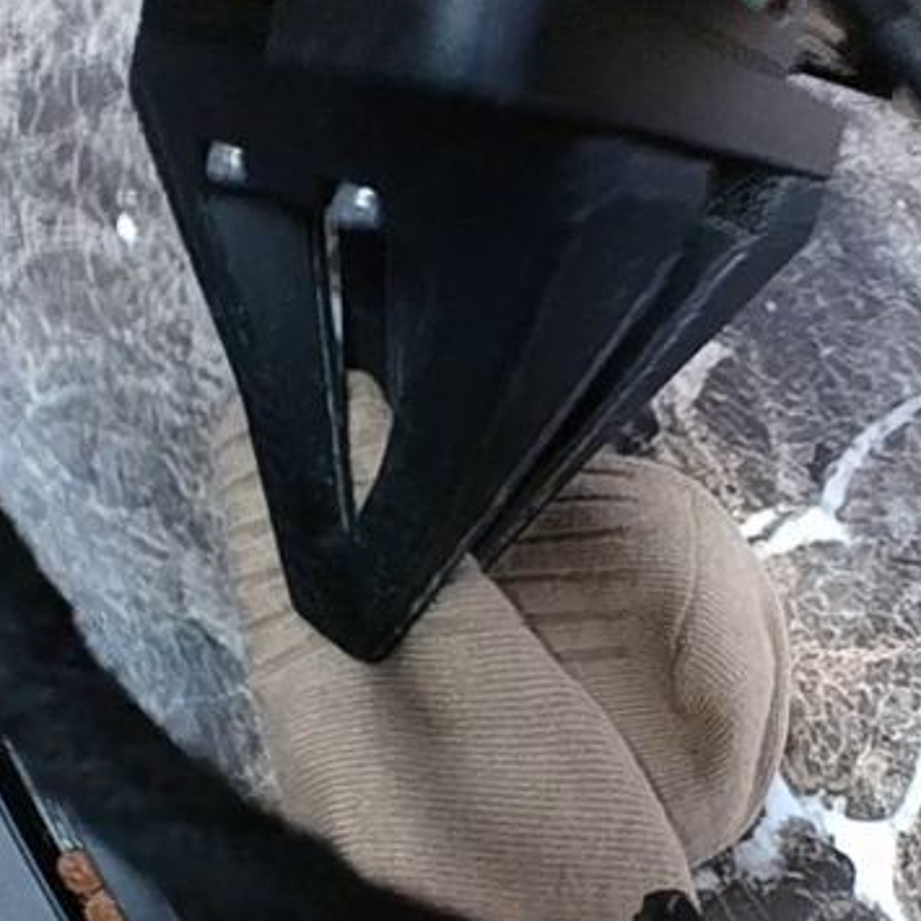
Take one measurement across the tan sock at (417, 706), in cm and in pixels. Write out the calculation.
Actual size ≈ 4.1 cm
Edge pixels: (323, 834), (500, 594)
Apparent size = √((500 − 323)² + (834 − 594)²) = 298 px
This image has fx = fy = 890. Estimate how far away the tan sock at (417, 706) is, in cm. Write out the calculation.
Depth = focal length × actual size / apparent size = 890 × 4.1 / 298 = 12.2 cm
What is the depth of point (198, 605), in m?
0.139
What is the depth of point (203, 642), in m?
0.139
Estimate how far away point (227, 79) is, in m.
0.080
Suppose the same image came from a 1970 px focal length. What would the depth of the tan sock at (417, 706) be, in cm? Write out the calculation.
Depth = focal length × actual size / apparent size = 1970 × 4.1 / 298 = 27.1 cm
